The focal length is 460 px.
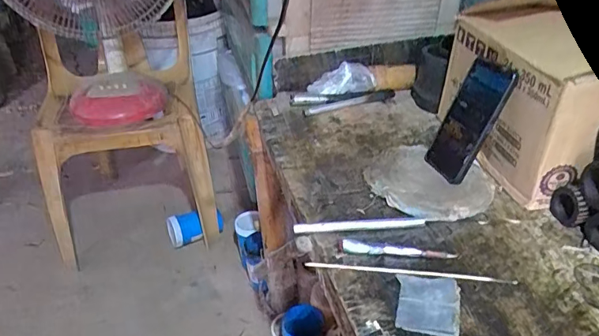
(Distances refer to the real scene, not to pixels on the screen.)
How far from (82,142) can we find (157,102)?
9.04 inches

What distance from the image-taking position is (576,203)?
1.857 ft

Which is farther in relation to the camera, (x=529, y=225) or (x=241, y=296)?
(x=241, y=296)

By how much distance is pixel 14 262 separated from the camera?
1.255m

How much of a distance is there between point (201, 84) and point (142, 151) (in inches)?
12.42

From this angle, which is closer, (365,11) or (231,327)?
(365,11)

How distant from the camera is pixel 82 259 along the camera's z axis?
1260 mm

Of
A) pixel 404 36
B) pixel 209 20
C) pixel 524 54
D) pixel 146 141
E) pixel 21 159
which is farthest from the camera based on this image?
pixel 21 159

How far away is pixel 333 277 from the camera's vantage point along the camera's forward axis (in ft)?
1.683

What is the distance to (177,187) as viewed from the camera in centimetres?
157.7

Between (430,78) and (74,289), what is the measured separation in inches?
39.09

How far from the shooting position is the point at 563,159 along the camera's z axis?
0.565m

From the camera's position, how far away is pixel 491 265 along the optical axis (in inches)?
20.56

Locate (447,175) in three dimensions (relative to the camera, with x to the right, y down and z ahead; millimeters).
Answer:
(205, 10, 637)

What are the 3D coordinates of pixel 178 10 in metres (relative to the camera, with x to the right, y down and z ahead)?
(-0.361, -0.469, 1.372)

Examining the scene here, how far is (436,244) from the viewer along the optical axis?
1.819ft

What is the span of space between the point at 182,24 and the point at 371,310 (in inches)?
46.31

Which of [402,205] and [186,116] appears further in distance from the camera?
[186,116]

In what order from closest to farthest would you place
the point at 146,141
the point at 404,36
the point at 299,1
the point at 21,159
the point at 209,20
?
the point at 299,1 < the point at 404,36 < the point at 146,141 < the point at 209,20 < the point at 21,159

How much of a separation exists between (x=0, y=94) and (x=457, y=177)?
6.954ft

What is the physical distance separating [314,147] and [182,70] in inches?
40.27

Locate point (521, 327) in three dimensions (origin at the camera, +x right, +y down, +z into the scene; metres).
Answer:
(0.219, 0.157, 0.454)

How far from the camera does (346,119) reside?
0.807 m
